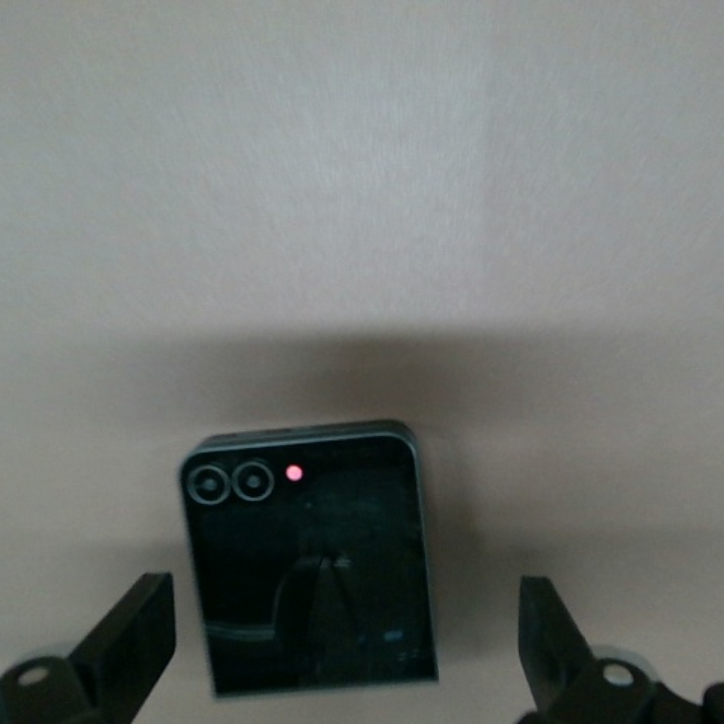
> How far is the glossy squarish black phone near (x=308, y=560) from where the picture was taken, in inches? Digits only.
6.6
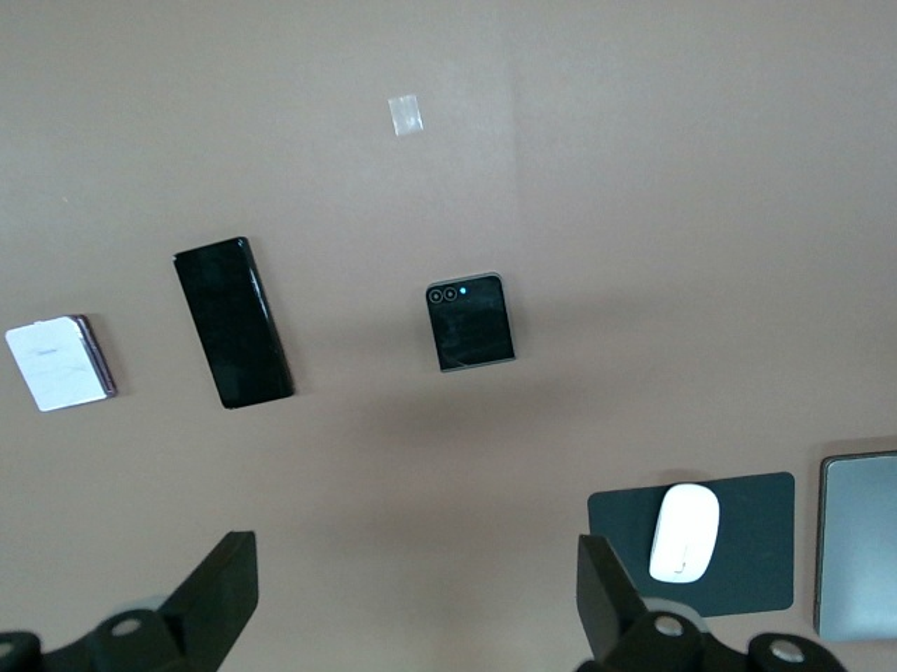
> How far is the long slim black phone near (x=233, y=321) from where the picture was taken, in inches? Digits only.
20.1
